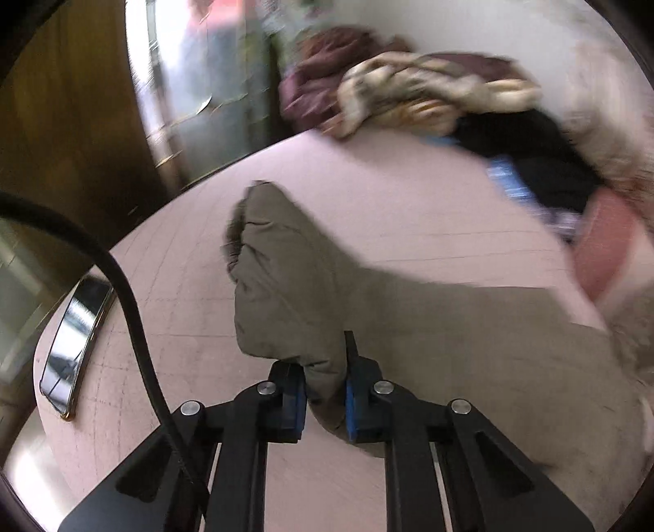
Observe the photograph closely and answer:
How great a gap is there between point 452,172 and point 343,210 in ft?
0.71

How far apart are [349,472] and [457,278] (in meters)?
0.21

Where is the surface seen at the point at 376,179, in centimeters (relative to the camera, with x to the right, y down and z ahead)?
(6.8, -12.9, 32.0)

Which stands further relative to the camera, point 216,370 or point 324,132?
point 324,132

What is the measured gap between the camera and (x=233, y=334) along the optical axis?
0.19 m

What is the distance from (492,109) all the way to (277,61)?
0.54m

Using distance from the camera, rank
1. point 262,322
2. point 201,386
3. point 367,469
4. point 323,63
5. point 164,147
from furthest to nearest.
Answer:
point 164,147 > point 323,63 > point 201,386 > point 367,469 > point 262,322

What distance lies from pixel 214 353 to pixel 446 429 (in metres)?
0.17

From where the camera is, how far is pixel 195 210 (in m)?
0.27

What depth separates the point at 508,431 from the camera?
0.431 ft

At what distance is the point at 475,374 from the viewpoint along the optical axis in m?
0.16

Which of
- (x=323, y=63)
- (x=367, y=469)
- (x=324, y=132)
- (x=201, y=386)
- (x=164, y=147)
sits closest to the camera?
(x=367, y=469)

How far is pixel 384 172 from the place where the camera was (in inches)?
12.93

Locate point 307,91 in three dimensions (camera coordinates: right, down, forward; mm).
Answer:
(-32, -303, 338)

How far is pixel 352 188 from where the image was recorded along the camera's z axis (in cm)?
30.6

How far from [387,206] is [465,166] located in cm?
21.1

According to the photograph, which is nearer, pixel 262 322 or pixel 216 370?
pixel 262 322

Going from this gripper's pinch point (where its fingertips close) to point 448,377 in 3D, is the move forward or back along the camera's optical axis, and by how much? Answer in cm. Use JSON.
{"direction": "forward", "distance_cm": 3.3}

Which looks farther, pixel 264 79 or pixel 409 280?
pixel 264 79

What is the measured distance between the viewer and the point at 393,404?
2.72 inches

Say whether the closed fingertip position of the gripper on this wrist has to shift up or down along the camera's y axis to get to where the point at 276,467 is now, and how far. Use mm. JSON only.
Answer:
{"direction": "down", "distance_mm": 102}

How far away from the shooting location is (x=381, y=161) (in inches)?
13.48

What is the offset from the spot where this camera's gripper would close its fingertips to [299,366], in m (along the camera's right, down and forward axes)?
(-0.010, 0.001, -0.038)

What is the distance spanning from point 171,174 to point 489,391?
0.75 m

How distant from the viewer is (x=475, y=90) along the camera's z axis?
283 millimetres

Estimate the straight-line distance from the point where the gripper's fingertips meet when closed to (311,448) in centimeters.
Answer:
9.1

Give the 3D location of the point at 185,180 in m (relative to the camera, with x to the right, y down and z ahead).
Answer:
(-0.390, -0.259, 0.583)
